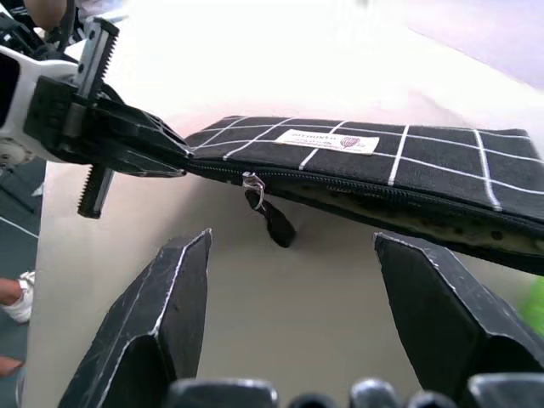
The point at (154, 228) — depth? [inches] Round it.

~10 inches

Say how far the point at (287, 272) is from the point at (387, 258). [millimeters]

~104 millimeters

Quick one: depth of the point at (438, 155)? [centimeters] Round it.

~16 centimeters

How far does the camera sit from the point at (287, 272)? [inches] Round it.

~8 inches

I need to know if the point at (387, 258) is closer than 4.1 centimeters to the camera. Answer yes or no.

No

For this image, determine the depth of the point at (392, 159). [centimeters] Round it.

~16 centimeters

